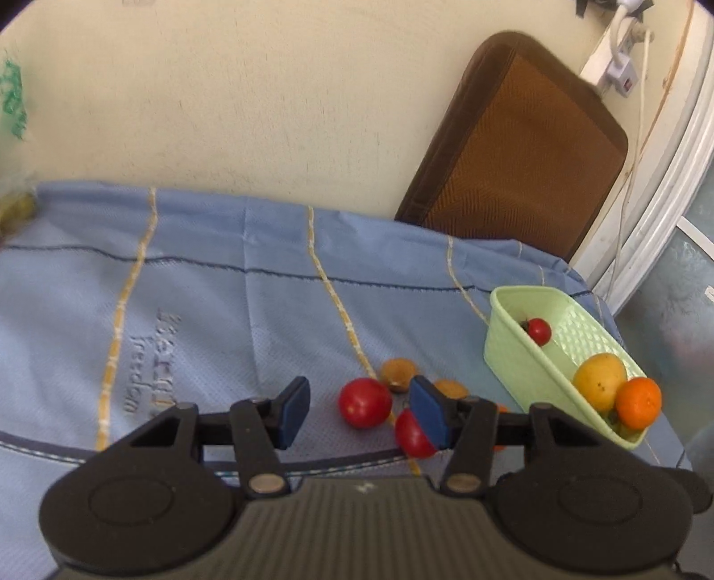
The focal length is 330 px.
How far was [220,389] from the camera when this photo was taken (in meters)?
0.159

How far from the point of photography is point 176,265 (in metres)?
0.222

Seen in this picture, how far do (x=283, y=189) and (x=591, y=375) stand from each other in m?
0.338

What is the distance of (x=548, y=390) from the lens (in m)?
0.204

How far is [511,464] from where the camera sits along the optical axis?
0.185 meters

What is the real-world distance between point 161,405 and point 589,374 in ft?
0.985

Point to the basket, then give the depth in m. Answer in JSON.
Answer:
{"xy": [526, 353], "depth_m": 0.217}

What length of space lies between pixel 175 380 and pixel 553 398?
0.239 m

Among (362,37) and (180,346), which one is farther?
(362,37)

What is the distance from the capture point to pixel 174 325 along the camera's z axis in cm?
17.8

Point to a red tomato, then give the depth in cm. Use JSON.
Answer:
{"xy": [364, 403], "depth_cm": 16.5}

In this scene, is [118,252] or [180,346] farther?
[118,252]

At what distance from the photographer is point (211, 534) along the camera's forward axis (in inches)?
1.73

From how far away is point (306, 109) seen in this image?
0.886 feet

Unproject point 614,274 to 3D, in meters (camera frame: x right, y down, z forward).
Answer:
(0.479, -0.063, 0.506)

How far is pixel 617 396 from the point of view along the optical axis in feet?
0.649

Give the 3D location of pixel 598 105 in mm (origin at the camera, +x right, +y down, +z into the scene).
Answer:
(315, -273, 304)

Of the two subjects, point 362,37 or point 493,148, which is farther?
point 493,148

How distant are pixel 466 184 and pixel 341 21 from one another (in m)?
0.227
